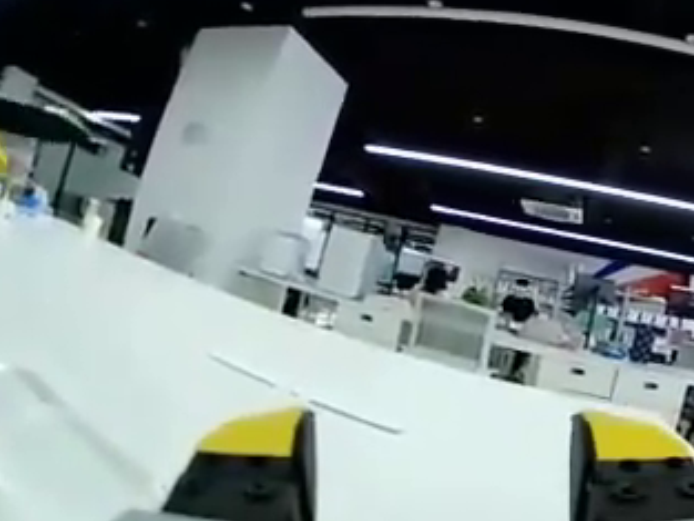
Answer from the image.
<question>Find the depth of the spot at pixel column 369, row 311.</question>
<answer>271.6 centimetres</answer>
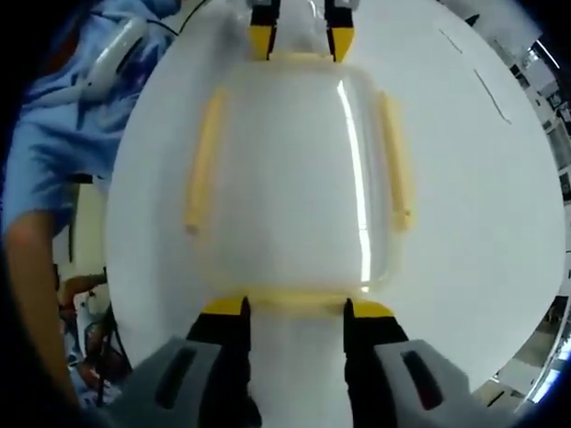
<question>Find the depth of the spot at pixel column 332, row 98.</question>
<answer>14.1 centimetres</answer>
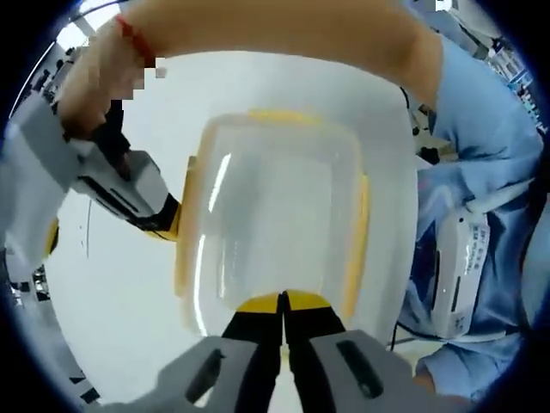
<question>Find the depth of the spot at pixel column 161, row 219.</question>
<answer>10.9 centimetres</answer>
